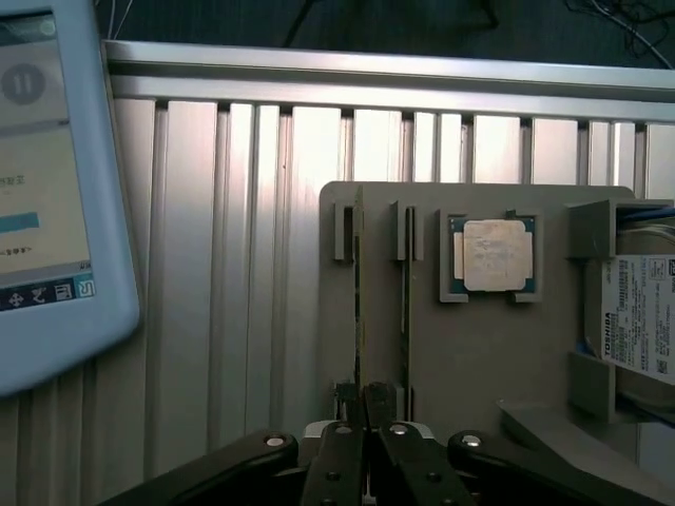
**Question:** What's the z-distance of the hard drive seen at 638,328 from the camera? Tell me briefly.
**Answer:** 21.4 centimeters.

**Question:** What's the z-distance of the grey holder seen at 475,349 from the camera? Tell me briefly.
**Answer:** 26.3 centimeters.

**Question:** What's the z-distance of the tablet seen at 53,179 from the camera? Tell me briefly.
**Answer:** 23.1 centimeters.

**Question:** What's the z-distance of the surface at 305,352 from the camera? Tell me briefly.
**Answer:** 26.4 centimeters.

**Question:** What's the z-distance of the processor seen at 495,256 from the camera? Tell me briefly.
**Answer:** 25.1 centimeters.

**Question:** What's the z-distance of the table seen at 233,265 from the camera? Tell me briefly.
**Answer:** 26.6 centimeters.

